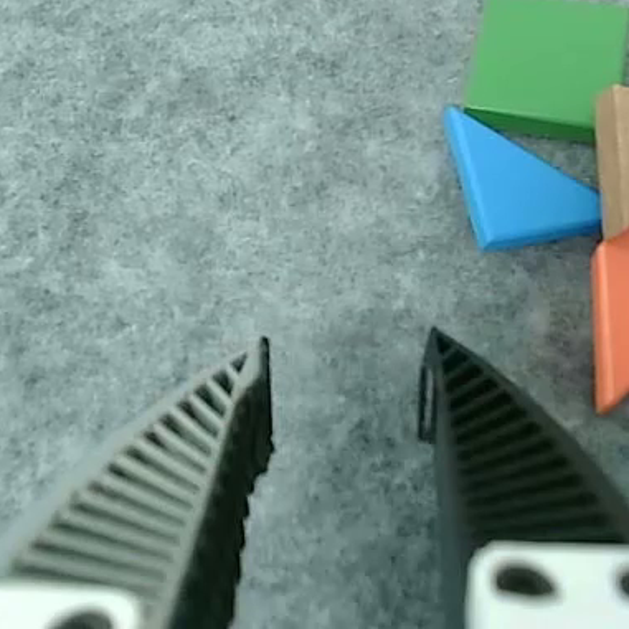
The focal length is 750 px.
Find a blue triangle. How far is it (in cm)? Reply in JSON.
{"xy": [522, 200], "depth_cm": 15.3}
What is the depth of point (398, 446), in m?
0.145
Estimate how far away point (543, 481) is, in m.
0.091
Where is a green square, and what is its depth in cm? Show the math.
Position in the image: (547, 52)
Endpoints: (474, 58), (623, 76)
Span in the image = √((623 - 474)² + (76 - 58)²) = 150 px
Real span ≈ 3.3 cm
Depth = focal length · real span / span in the image = 750 · 3.3 / 150 = 16.5 cm
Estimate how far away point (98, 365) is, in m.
0.153
